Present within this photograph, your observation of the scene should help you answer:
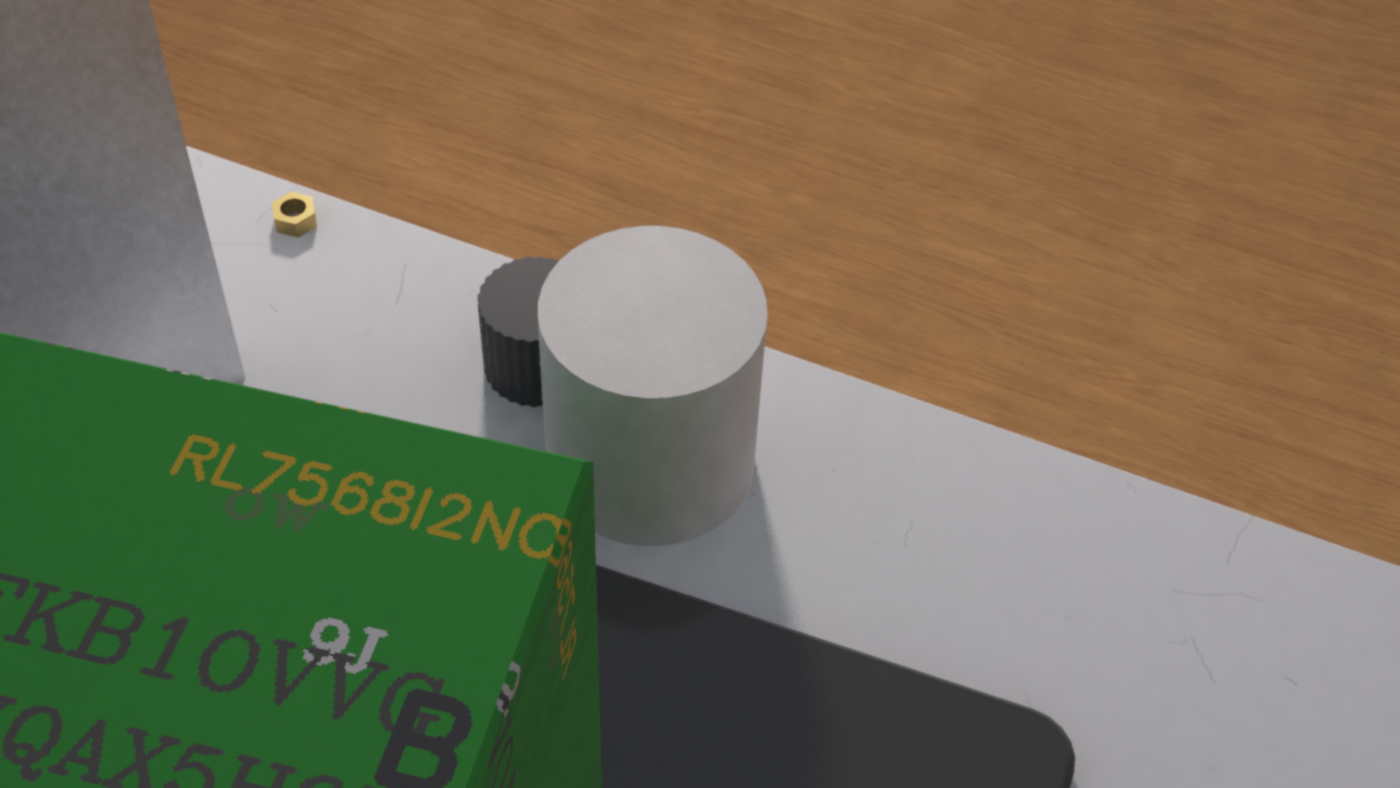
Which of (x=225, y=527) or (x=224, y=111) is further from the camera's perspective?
(x=224, y=111)

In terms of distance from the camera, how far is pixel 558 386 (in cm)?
36.0

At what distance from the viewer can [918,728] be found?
353 mm

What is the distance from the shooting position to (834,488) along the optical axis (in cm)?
39.8

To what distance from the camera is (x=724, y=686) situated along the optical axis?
0.357 metres

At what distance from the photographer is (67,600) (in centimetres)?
18.5

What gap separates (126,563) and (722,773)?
17.8 cm

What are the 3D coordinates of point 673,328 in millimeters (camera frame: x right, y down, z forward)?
(-5, -13, 359)

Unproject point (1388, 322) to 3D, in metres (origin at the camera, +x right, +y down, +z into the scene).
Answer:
(0.538, -0.056, 1.434)

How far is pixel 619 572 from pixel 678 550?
0.017 metres

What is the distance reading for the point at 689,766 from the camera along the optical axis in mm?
346

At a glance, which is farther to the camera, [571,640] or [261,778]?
[571,640]

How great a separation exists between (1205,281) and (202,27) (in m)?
0.883

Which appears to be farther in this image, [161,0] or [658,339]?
[161,0]

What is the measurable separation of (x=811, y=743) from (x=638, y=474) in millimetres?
63

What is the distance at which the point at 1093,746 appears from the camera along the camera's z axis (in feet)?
1.183

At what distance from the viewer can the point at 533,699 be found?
0.194 m

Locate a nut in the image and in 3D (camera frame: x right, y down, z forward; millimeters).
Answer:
(292, 207), at (-98, -45, 443)
